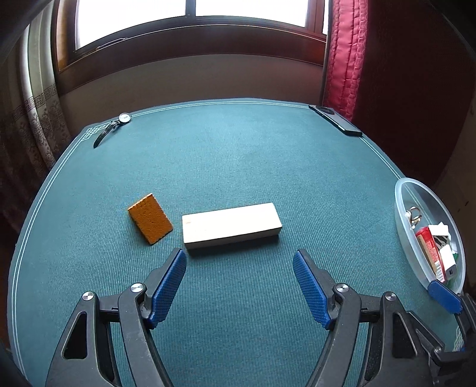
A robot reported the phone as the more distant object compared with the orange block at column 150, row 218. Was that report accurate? yes
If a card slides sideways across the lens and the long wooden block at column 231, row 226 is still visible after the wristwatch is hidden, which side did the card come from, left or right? left
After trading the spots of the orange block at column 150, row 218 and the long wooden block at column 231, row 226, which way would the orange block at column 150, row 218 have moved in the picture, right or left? right
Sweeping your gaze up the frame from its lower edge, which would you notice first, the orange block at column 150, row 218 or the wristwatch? the orange block
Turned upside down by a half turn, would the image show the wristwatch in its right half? yes
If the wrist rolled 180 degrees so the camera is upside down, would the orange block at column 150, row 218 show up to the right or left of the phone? right
